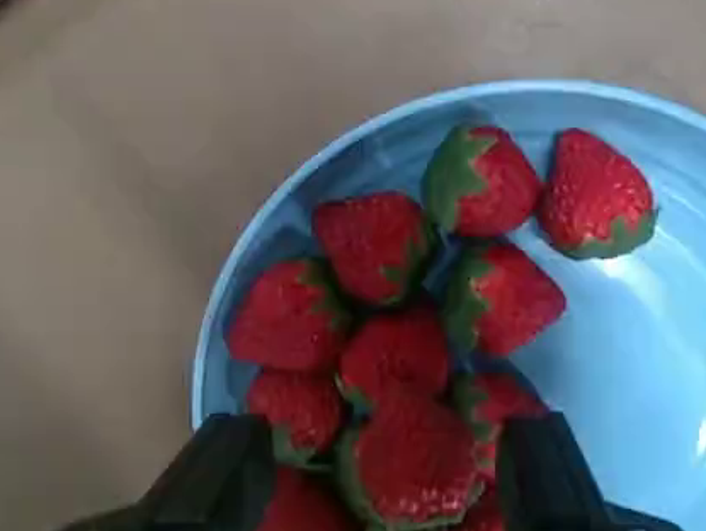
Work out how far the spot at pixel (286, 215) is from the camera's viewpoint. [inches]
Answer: Roughly 7.4 in.
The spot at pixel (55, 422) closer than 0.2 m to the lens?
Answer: No
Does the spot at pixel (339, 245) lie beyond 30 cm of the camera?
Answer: No
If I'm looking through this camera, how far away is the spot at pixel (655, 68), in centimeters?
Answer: That's 18.0 cm.
